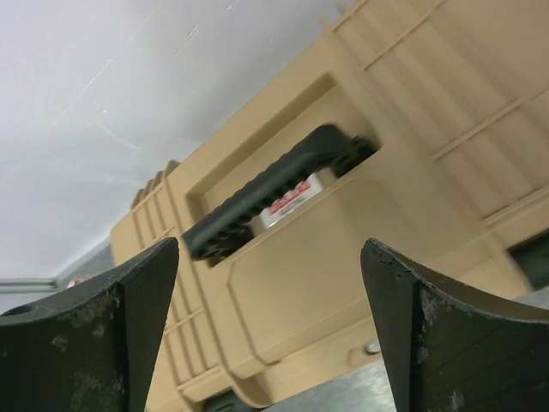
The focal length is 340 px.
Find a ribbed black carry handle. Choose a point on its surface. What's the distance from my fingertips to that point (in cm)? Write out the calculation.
Where the fingertips would meet: pixel (268, 247), depth: about 14.9 cm
Ribbed black carry handle: pixel (218, 235), depth: about 23.0 cm
Ahead = object depth - fingertip depth = 23.0 - 14.9 = 8.1 cm
Right of the fingertips: about -3.5 cm
Down from the fingertips: about 0.2 cm
Straight-line distance = sqrt(ahead^2 + right^2 + down^2) = sqrt(8.1^2 + (-3.5)^2 + 0.2^2) = 8.8 cm
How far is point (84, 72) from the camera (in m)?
0.413
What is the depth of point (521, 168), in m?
0.177
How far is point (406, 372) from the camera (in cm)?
10.1
